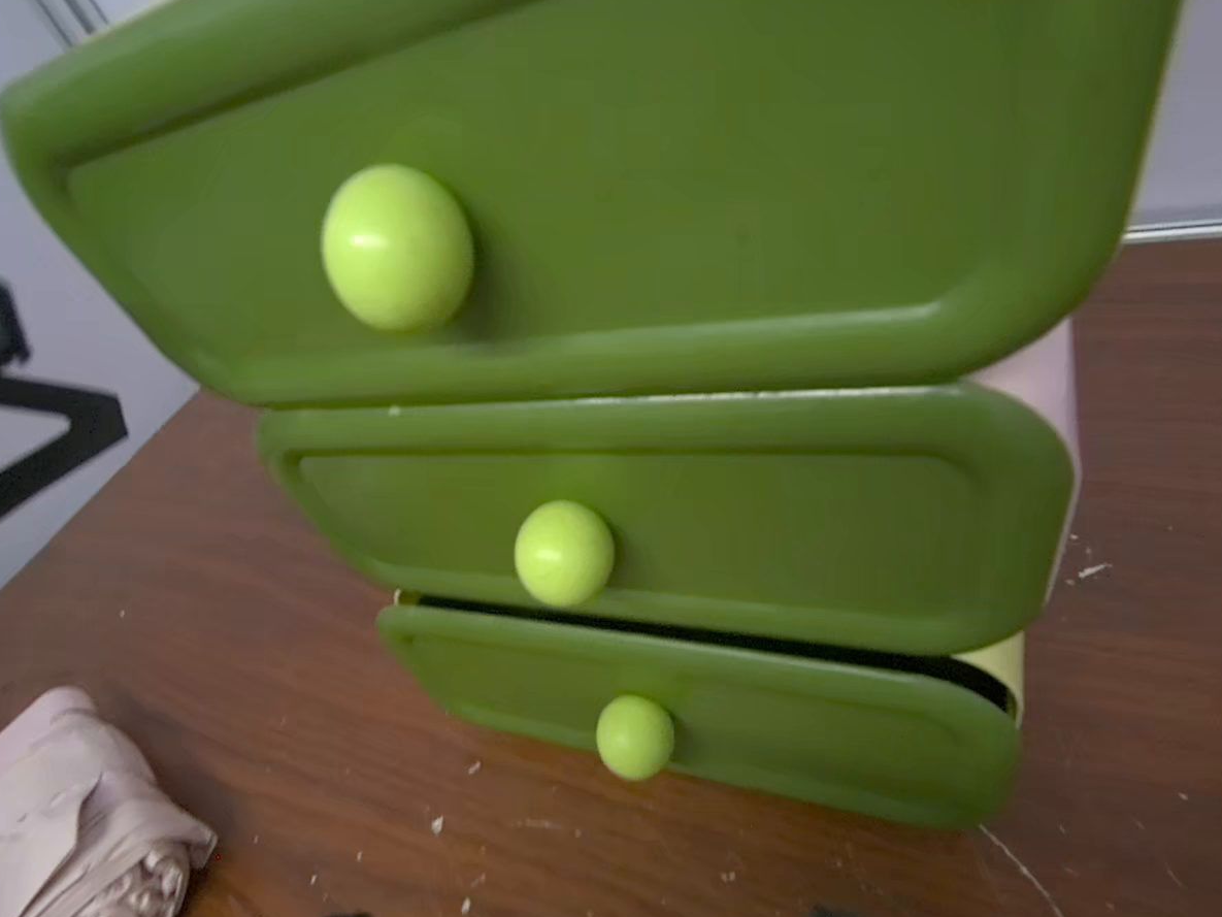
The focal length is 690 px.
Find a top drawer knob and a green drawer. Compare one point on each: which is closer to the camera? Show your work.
Top drawer knob: at (394, 224), depth: about 10.9 cm
Green drawer: at (861, 516), depth: about 13.6 cm
Compare the depths: 10.9 < 13.6
Closer: top drawer knob
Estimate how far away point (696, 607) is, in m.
0.173
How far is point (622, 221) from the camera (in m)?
0.109
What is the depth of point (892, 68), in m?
0.084
